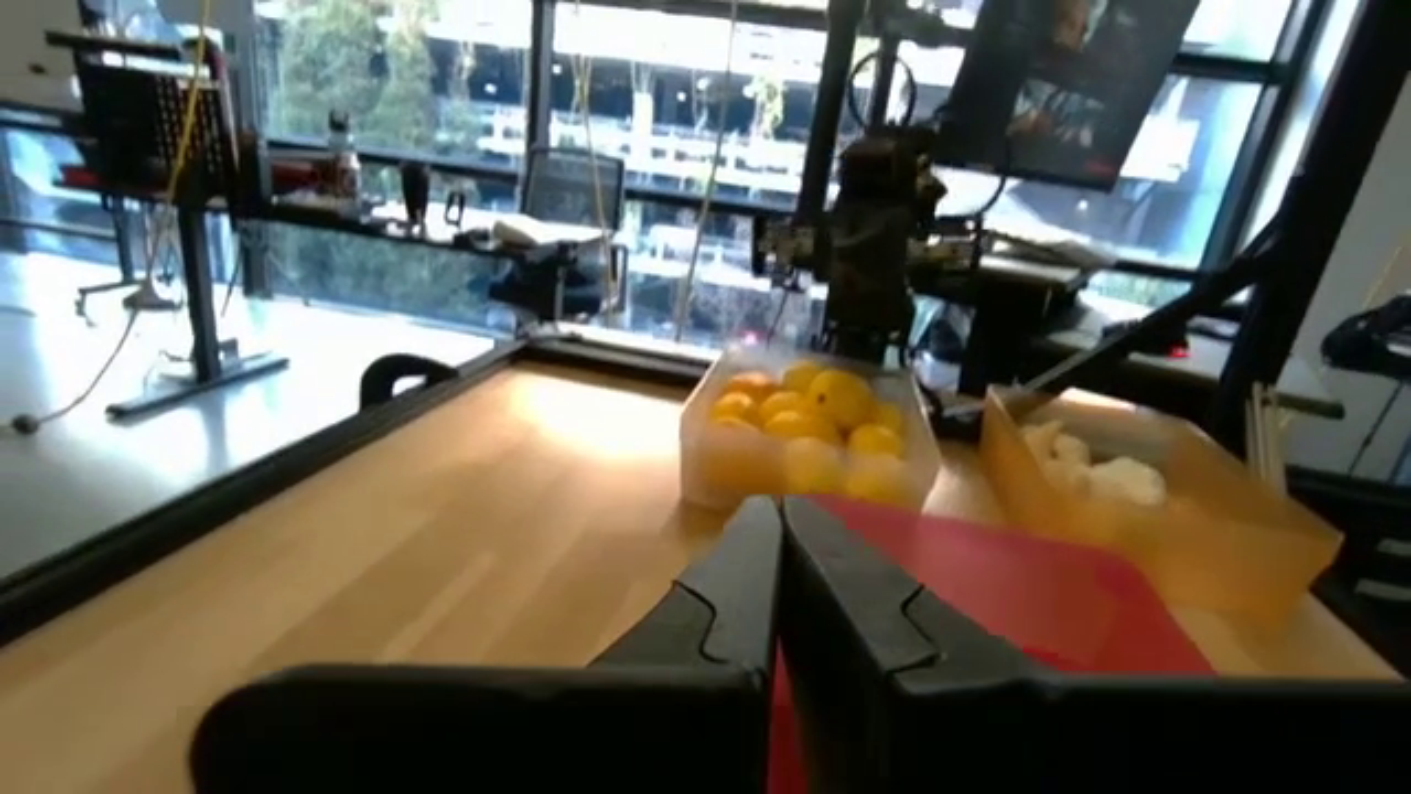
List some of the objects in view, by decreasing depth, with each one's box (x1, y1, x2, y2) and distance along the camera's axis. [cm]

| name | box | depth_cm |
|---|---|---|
| black office chair | [487, 148, 626, 322] | 340.9 |
| yellow fruit | [723, 371, 778, 404] | 67.0 |
| white food item | [1021, 419, 1063, 461] | 63.4 |
| white food item | [1052, 434, 1091, 468] | 63.2 |
| yellow fruit | [710, 393, 758, 423] | 60.0 |
| white food item | [1089, 457, 1166, 507] | 56.2 |
| clear plastic bin | [679, 346, 939, 509] | 51.5 |
| yellow fruit | [783, 437, 844, 494] | 50.2 |
| yellow fruit | [842, 454, 913, 507] | 49.4 |
| clear plastic bin | [981, 390, 1343, 624] | 46.3 |
| red cutting board | [769, 496, 1213, 794] | 40.1 |

